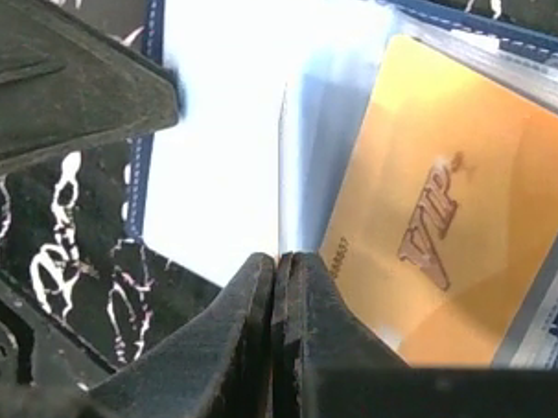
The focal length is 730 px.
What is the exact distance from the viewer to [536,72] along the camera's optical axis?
0.150 m

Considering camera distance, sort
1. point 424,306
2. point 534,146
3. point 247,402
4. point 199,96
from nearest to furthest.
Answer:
point 247,402 < point 534,146 < point 424,306 < point 199,96

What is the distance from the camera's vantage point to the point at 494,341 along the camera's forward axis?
6.50 inches

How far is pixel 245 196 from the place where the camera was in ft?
0.688

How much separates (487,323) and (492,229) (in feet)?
0.075

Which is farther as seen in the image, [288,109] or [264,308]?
[288,109]

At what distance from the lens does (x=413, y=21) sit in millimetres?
167

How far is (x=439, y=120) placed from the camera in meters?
0.160

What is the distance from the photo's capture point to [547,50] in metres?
0.151

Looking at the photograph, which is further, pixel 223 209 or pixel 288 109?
pixel 223 209

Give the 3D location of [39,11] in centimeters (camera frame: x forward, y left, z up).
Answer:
(18.4, 6.0, 5.0)

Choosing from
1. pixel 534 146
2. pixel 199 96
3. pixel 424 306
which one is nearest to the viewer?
pixel 534 146

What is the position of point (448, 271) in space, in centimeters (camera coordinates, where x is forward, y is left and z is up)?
(16.8, -4.0, -1.5)

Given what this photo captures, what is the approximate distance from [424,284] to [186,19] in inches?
3.93

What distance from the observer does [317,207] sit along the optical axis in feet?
0.634

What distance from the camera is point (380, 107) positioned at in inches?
6.71

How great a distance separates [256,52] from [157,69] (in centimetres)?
3.2

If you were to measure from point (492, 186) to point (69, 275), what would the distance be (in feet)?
0.647

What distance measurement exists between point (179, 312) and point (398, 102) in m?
0.130

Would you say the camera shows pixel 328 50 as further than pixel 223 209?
No

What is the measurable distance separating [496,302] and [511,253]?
0.013 meters

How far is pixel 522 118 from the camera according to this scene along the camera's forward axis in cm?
14.7

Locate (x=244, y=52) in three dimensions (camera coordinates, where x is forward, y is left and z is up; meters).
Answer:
(0.196, 0.009, 0.042)
